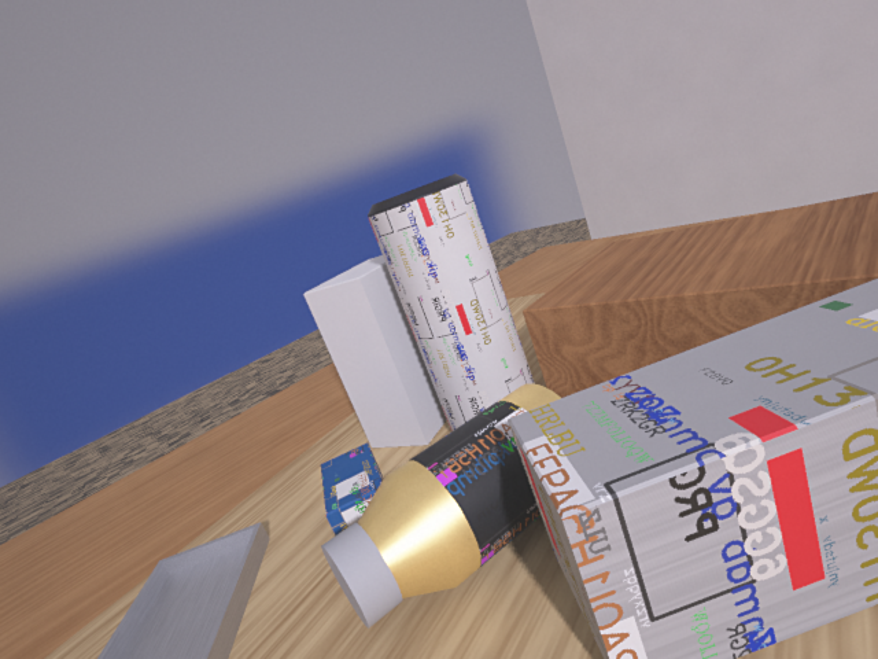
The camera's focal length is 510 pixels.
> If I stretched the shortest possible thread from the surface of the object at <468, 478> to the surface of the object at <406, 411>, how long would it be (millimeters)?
67
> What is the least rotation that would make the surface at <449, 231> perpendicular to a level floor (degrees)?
0
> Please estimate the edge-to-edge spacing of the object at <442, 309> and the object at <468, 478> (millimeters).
28
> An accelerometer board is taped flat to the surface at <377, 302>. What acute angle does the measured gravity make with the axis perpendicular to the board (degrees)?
89
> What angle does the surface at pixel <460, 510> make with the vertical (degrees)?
29
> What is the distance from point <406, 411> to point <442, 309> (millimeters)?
70
